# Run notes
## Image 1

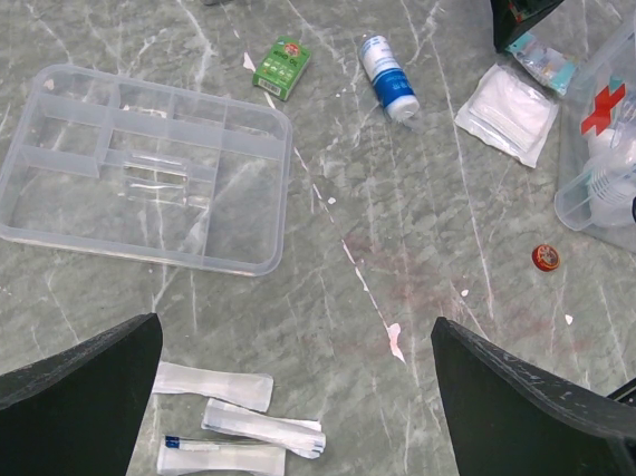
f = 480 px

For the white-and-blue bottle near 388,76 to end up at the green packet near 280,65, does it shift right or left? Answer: left
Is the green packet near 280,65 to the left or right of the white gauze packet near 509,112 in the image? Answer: left
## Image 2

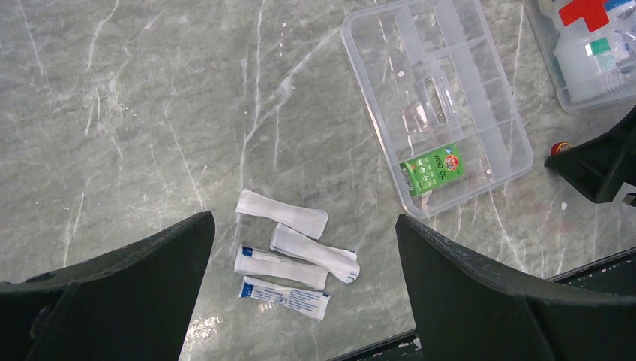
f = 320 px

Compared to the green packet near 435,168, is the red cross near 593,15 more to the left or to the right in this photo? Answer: right
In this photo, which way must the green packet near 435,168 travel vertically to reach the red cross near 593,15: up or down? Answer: up
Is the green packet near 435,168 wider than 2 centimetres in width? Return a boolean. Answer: true
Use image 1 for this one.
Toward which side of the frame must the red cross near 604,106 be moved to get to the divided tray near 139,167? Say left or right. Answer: left
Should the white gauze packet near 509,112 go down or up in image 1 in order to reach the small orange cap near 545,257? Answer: down
